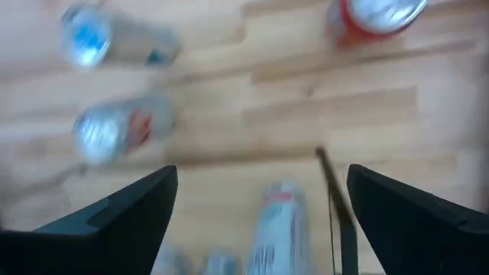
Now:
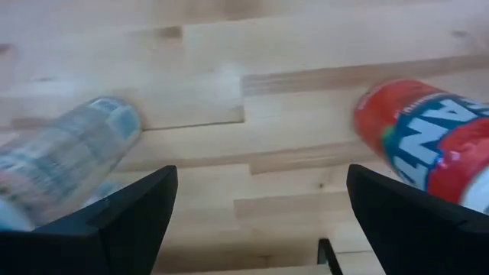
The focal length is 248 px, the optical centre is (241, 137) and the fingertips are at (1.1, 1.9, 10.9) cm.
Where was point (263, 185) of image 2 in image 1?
[263, 93]
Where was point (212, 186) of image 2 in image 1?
[224, 96]
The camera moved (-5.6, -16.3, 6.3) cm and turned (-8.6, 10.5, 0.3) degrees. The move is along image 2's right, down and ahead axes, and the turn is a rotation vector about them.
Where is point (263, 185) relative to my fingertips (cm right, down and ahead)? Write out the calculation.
Match in image 1: (263, 93)
Lens distortion: small
Corrected for the turn = (263, 93) rotated by (8.6, -10.5, -0.3) degrees = (217, 53)
Shift in y = 53 - 185 = -132 px
Pixels from centre = 53 - 137 = -84 px
Depth = (focal length · move down - pixels from centre · move ahead) / shift = (248 · (-16.3) - (-84) · 6.3) / (-132) = (-4042.4 - (-529.2)) / (-132) = -3513.2 / (-132) = 26.6 cm
Right of the camera = (x - centre x) · depth / focal length = (263 - 241) · 26.6 / 248 = 2.4 cm
Down from the camera = (y - centre y) · depth / focal length = (185 - 137) · 26.6 / 248 = 5.1 cm
From the fingertips = (right, down, depth) - fingertips = (2.4, 5.1, 26.6) - (1.1, 1.9, 10.9) = (1.3, 3.2, 15.7) cm
Between the fingers? no
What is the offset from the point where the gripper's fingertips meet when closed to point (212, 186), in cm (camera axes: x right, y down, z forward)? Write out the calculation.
Match in image 1: (224, 96)
Lens distortion: small
Corrected for the turn = (224, 96) rotated by (8.6, -10.5, -0.3) degrees = (175, 55)
Shift in y = 55 - 186 = -131 px
Pixels from centre = 55 - 137 = -82 px
Depth = (focal length · move down - pixels from centre · move ahead) / shift = (248 · (-16.3) - (-82) · 6.3) / (-131) = (-4042.4 - (-516.6)) / (-131) = -3525.8 / (-131) = 26.9 cm
Right of the camera = (x - centre x) · depth / focal length = (212 - 241) · 26.9 / 248 = -3.1 cm
Down from the camera = (y - centre y) · depth / focal length = (186 - 137) · 26.9 / 248 = 5.3 cm
From the fingertips = (right, down, depth) - fingertips = (-3.1, 5.3, 26.9) - (1.1, 1.9, 10.9) = (-4.2, 3.4, 16.0) cm
Between the fingers? no
